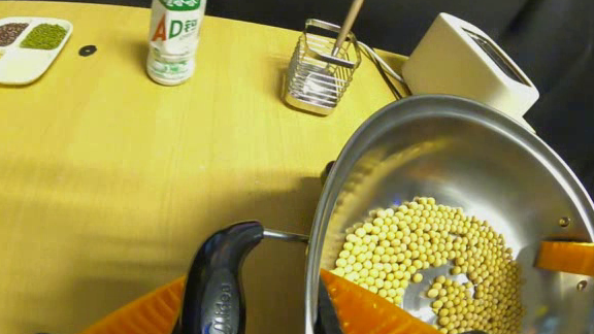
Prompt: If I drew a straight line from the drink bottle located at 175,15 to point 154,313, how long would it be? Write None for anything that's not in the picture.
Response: 0.334 m

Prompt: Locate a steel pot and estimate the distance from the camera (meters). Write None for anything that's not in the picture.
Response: 470,156, 0.243 m

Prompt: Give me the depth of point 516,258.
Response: 0.247 m

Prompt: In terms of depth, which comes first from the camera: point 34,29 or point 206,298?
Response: Point 206,298

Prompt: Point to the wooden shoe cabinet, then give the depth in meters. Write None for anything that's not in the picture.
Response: None

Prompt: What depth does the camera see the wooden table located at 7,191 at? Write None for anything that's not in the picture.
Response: 0.230 m

